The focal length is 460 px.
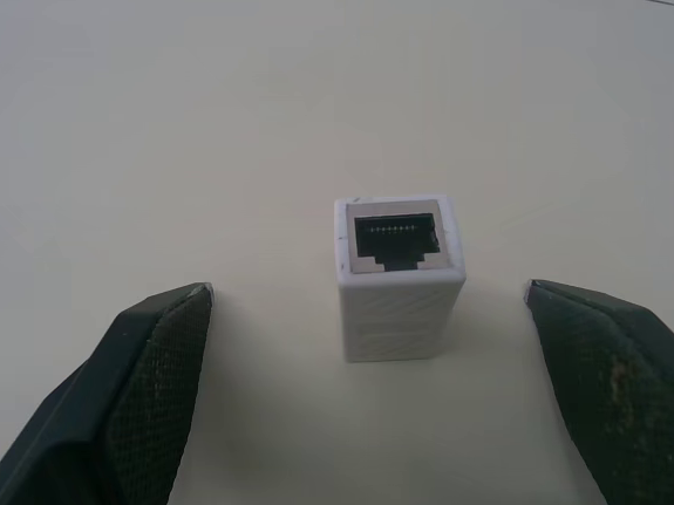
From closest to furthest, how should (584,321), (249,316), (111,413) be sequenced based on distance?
(111,413) < (584,321) < (249,316)

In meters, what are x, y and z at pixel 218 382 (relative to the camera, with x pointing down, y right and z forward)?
(0.028, -0.025, 0.098)

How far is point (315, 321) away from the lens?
0.10 meters

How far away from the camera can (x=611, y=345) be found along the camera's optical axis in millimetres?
70

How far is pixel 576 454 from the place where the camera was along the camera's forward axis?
91mm

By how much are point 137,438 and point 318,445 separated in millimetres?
40

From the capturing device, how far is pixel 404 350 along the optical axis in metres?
0.10

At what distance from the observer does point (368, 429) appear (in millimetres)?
94

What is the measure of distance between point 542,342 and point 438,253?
37 mm

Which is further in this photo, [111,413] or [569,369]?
[569,369]

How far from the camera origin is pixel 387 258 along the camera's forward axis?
82 millimetres

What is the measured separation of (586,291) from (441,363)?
33 mm

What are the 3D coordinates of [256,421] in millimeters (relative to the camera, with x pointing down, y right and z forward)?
(35, -17, 94)

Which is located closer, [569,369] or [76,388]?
[76,388]

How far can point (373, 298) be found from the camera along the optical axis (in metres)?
0.08

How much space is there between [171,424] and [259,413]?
0.02 m

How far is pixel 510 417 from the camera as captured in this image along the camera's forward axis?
9.5 cm

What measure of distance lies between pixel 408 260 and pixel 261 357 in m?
0.04

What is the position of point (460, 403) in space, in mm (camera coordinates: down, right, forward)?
(32, 26, 97)

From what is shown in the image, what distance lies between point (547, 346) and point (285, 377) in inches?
2.14

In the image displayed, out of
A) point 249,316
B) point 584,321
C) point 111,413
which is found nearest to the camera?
point 111,413

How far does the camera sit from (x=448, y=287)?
78mm

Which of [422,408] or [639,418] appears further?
[422,408]
